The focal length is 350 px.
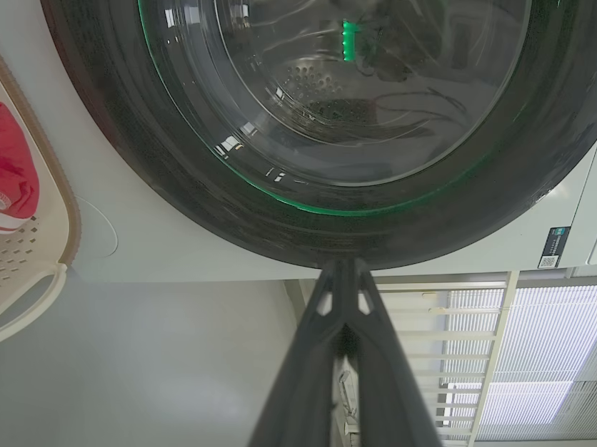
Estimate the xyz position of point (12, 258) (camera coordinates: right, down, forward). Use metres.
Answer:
(-0.296, 0.036, 0.391)

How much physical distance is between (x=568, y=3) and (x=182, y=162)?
0.360 m

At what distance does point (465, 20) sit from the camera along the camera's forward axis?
0.289 m

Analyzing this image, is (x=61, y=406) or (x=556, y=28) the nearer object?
(x=556, y=28)

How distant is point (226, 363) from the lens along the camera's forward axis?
109.5 cm

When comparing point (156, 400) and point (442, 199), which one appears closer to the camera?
point (442, 199)

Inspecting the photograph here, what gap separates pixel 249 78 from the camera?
0.367 m

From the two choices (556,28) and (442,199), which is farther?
(442,199)

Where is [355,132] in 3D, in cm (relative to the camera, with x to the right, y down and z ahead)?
(6.2, -9.9, 37.3)

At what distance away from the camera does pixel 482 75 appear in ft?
0.971

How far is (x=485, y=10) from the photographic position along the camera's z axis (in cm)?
27.6

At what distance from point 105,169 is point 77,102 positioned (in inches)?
3.05

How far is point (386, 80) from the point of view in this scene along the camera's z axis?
0.343m

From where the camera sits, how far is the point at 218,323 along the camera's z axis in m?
1.067

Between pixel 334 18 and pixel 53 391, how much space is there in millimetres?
630

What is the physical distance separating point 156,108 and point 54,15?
102 mm

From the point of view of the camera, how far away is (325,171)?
1.284ft

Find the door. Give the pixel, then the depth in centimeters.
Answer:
[173, 177], 36.1 centimeters
